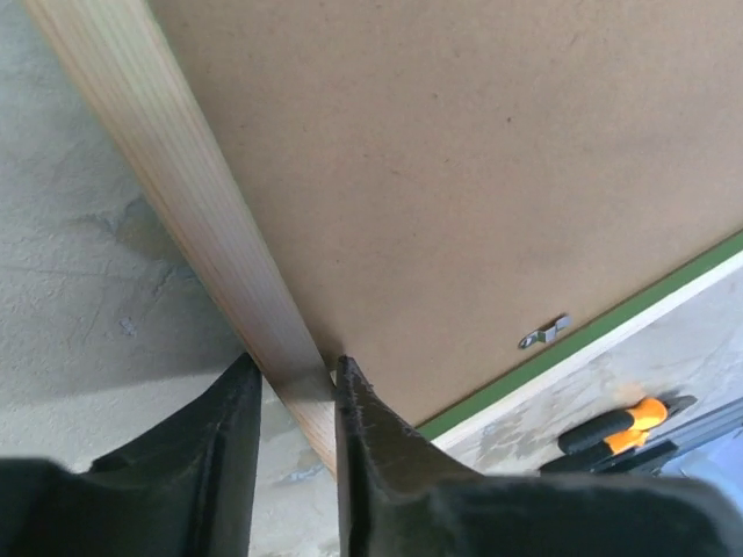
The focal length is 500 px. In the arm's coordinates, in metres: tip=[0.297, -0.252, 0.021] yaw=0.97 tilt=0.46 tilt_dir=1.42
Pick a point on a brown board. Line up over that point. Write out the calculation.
Brown board: pixel (497, 153)
Spot straight below the gripper: (299, 365)
Offset right in the picture ≈ 0.056 m
Offset up in the picture ≈ 0.058 m
Picture right, in the arm's axes = (cos(yaw), sin(yaw)) = (cos(0.97), sin(0.97)) = (0.565, 0.825)
Picture up, in the arm's axes = (-sin(yaw), cos(yaw)) = (-0.825, 0.565)
Move = offset right × picture right + offset up × picture up = 0.056 × (0.565, 0.825) + 0.058 × (-0.825, 0.565) = (-0.016, 0.079) m
Target = tip + move = (0.297, -0.252) + (-0.016, 0.079) = (0.281, -0.173) m
Length of the move = √((-0.016)² + 0.079²) = 0.081 m
Already lined up (within 0.02 m)? 0.081 ≥ 0.02, so no
